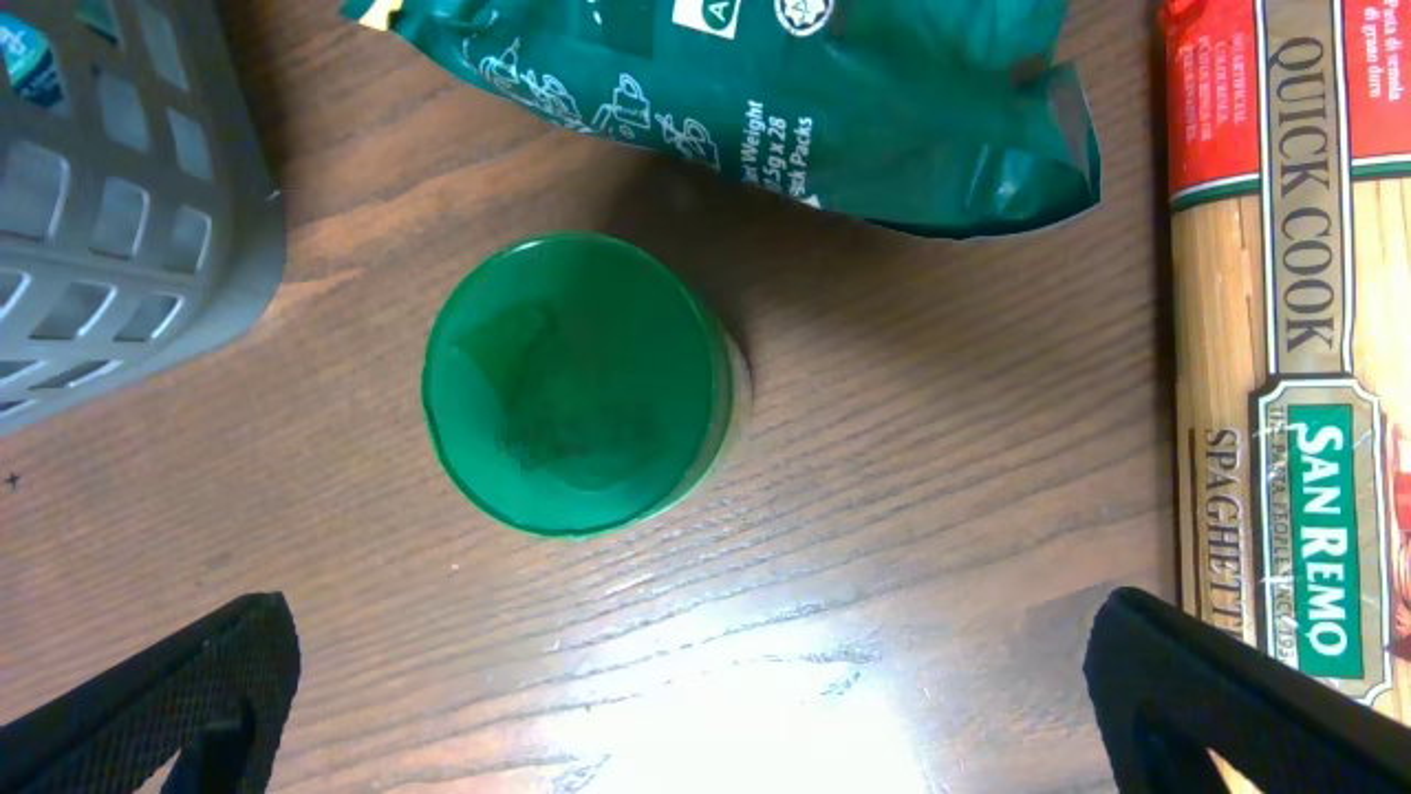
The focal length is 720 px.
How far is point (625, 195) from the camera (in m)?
0.236
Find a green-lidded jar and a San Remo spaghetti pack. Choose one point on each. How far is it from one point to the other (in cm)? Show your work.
Green-lidded jar: pixel (578, 384), depth ≈ 15.0 cm
San Remo spaghetti pack: pixel (1290, 376), depth ≈ 17.7 cm
Difference across the image ≈ 17.3 cm
Depth difference = 17.7 − 15.0 = 2.7 cm
Distance = √(difference across the image² + depth difference²) = √(17.3² + 2.7²) = 17.5 cm
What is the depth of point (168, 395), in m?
0.261
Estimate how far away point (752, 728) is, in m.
0.224
